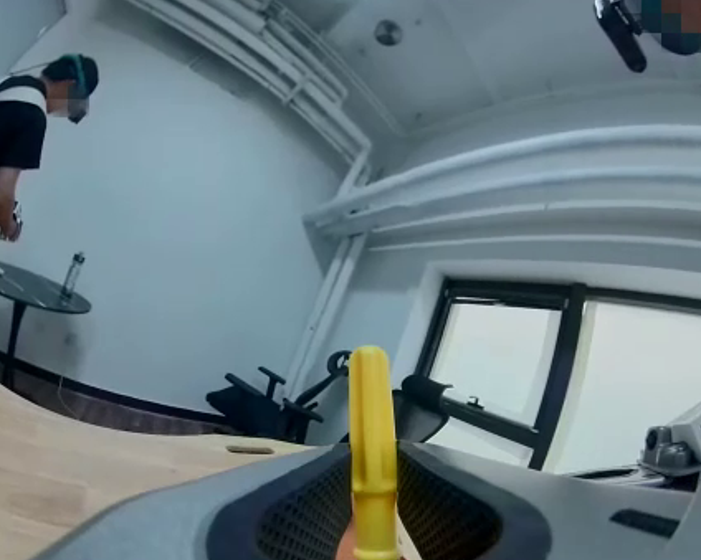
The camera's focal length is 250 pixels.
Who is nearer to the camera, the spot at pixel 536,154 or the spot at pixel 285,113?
the spot at pixel 536,154

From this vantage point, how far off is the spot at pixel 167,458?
about 0.313 m

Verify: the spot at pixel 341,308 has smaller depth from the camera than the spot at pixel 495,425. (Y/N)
N

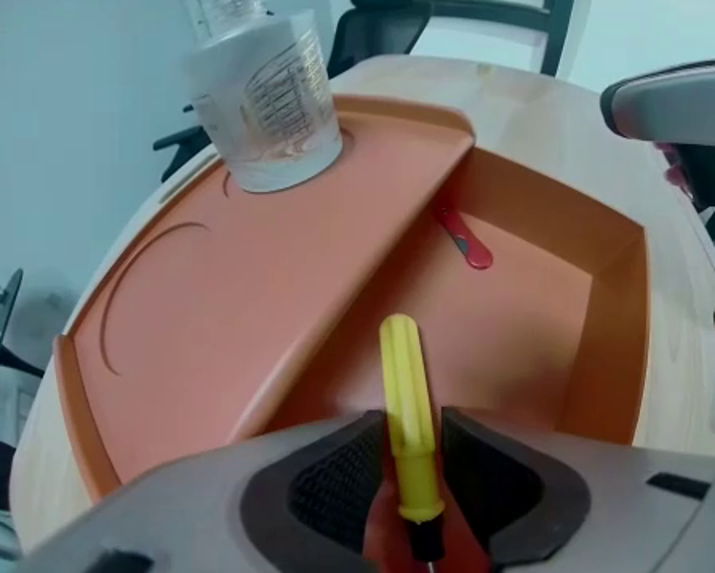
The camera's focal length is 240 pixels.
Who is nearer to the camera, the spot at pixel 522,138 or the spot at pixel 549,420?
the spot at pixel 549,420

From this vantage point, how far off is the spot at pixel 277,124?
about 0.091 m

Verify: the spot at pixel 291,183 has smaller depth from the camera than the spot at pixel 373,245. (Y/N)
N

